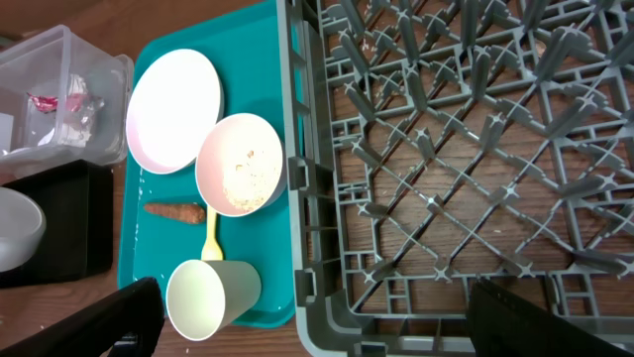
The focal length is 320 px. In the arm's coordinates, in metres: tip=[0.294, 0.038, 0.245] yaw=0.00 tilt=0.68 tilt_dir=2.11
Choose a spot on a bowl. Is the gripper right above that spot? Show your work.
Bowl: pixel (241, 163)
Where the gripper would land: (408, 246)
Offset right in the picture: about -0.205 m
Offset up in the picture: about 0.095 m
Picture right, in the arm's axes = (cos(yaw), sin(yaw)) = (cos(0.00), sin(0.00)) = (1.000, 0.000)
Picture up, in the arm's axes = (-sin(yaw), cos(yaw)) = (0.000, 1.000)
Move = offset right * picture right + offset up * picture up = -0.205 * (1.000, 0.000) + 0.095 * (0.000, 1.000) = (-0.205, 0.095) m
New position = tip + move = (0.294, 0.038) + (-0.205, 0.095) = (0.089, 0.133) m
Distance to move = sqrt((-0.205)^2 + 0.095^2) = 0.226 m
Lined up (within 0.02 m)? 0.226 >= 0.02, so no
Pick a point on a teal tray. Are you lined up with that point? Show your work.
Teal tray: pixel (234, 39)
Where the gripper would land: (408, 246)
Offset right in the picture: about -0.236 m
Offset up in the picture: about 0.282 m
Picture right, in the arm's axes = (cos(yaw), sin(yaw)) = (cos(0.00), sin(0.00)) = (1.000, 0.000)
Picture up, in the arm's axes = (-sin(yaw), cos(yaw)) = (0.000, 1.000)
Move = offset right * picture right + offset up * picture up = -0.236 * (1.000, 0.000) + 0.282 * (0.000, 1.000) = (-0.236, 0.282) m
New position = tip + move = (0.294, 0.038) + (-0.236, 0.282) = (0.058, 0.320) m
Distance to move = sqrt((-0.236)^2 + 0.282^2) = 0.368 m
Lined up (within 0.02 m)? 0.368 >= 0.02, so no
